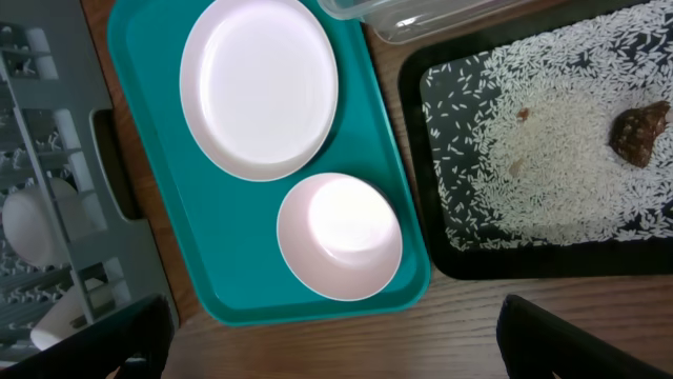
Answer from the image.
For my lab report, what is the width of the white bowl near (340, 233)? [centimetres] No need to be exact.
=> Just about 12 cm.
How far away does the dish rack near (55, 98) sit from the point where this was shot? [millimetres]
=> 394 mm or so.
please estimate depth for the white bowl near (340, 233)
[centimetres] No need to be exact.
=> Depth: 35 cm.
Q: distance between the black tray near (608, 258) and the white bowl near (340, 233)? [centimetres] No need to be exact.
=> Best guess: 23 cm.
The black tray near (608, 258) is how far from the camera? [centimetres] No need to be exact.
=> It's about 26 cm away.
